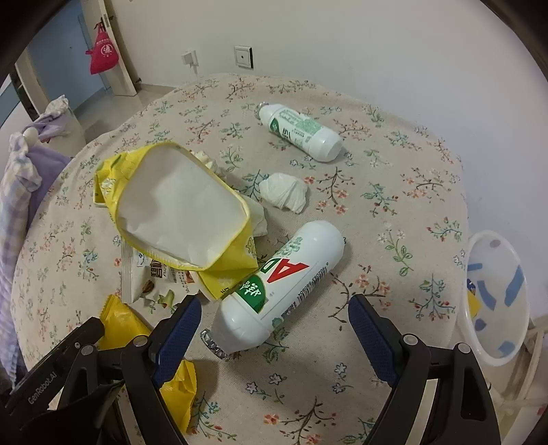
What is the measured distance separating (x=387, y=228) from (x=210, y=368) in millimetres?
188

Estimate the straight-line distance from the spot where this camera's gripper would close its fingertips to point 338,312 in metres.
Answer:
0.051

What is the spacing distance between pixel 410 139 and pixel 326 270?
24.6 centimetres

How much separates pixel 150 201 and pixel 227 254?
5.3cm

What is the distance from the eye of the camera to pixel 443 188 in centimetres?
19.1

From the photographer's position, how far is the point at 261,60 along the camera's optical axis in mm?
497

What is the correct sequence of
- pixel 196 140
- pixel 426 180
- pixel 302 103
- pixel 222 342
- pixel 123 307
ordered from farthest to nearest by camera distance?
pixel 302 103, pixel 196 140, pixel 426 180, pixel 123 307, pixel 222 342

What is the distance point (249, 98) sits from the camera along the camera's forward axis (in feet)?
0.928

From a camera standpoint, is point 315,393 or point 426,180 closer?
point 315,393

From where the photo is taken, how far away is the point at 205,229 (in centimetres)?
11.3

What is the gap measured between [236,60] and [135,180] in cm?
76.5

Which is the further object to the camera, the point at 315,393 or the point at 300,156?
the point at 300,156

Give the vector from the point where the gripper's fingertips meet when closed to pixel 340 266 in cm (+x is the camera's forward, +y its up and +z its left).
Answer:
(3.3, 1.6, -5.1)

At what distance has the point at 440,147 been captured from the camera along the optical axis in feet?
0.749

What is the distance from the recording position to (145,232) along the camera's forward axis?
0.309ft

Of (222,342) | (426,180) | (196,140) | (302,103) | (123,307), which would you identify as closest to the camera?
(222,342)

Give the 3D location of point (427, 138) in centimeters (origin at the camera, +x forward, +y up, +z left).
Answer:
(23.5, 15.9, -23.6)

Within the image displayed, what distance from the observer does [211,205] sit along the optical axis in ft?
0.396

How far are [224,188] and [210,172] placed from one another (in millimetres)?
17

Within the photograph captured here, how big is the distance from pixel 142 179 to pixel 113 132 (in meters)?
0.330

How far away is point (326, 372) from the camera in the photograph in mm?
124

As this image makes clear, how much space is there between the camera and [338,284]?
0.510 ft

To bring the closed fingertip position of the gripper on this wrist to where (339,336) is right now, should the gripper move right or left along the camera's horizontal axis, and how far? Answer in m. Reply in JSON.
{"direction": "right", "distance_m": 0.045}

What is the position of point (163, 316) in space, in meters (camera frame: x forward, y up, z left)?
(0.146, -0.062, 0.091)

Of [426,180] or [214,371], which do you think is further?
[426,180]

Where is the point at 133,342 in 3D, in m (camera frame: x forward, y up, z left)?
(0.066, -0.043, 0.059)

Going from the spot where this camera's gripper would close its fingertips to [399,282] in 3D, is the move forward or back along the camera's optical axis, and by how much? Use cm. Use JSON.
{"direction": "forward", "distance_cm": 2.1}
